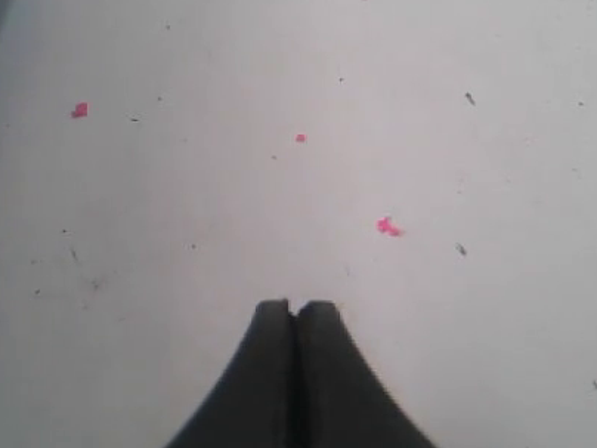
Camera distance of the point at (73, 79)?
30.8 cm.
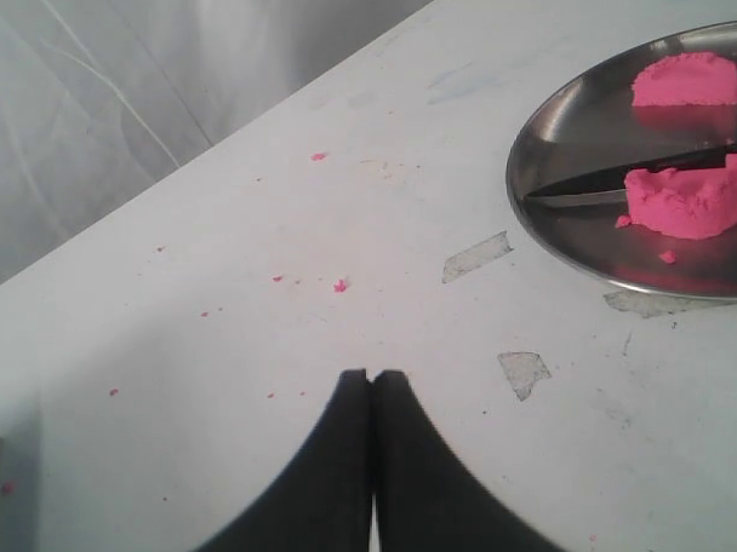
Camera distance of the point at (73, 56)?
57.5 cm.
